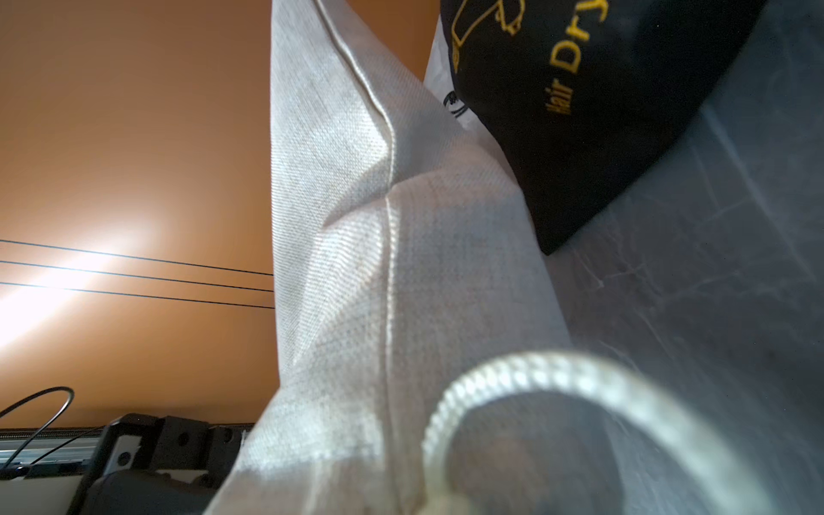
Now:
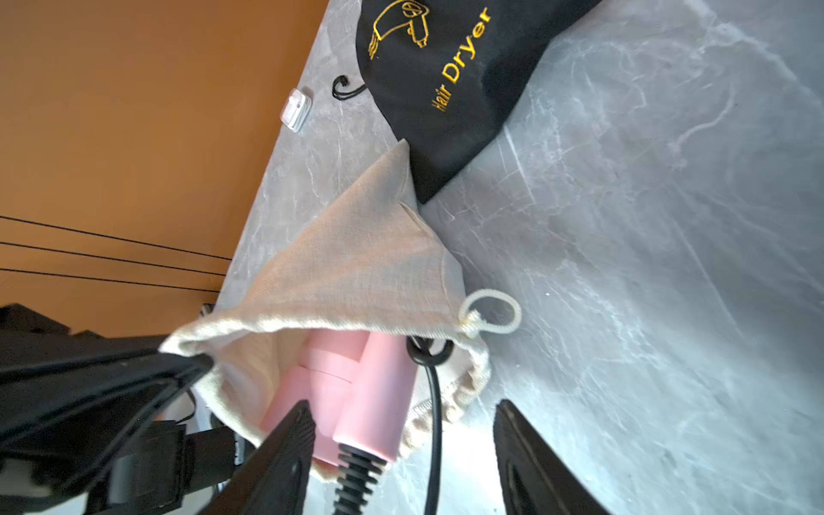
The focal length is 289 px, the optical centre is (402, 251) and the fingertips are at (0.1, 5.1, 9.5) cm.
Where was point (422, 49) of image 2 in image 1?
[516, 36]
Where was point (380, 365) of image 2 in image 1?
out of view
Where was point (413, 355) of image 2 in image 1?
out of view
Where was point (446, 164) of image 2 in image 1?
[583, 194]
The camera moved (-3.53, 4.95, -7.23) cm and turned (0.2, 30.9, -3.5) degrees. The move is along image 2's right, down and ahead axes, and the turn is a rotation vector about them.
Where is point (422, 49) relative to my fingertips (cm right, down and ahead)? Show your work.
In image 1: (516, 36)
Lens distortion: small
Corrected for the turn = (516, 36) rotated by (-0.2, -30.9, 3.5) degrees = (366, 54)
Disparity in x = 366 - 422 = -56 px
Pixels from centre = 366 - 402 = -36 px
Depth = (focal length * move right - pixels from centre * move ahead) / disparity = (289 * (-3.53) - (-36) * (-7.23)) / (-56) = (-1020.17 - 260.28) / (-56) = -1280.45 / (-56) = 22.9 cm
Right of the camera ~ 1.6 cm
Down from the camera ~ -14.9 cm
From the fingertips = (right, down, depth) - fingertips = (1.6, -14.9, 22.9) - (0.1, 5.1, 9.5) = (1.5, -20.0, 13.4) cm
If I closed now, would that point be between the fingertips? no
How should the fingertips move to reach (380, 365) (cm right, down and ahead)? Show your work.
In image 1: out of view, so can't triangulate
Estimated depth ~ 14.9 cm
Right of the camera ~ -1.1 cm
Down from the camera ~ 5.5 cm
From the fingertips = (right, down, depth) - fingertips = (-1.1, 5.5, 14.9) - (0.1, 5.1, 9.5) = (-1.2, 0.4, 5.4) cm
If I closed now, would that point be between the fingertips? no
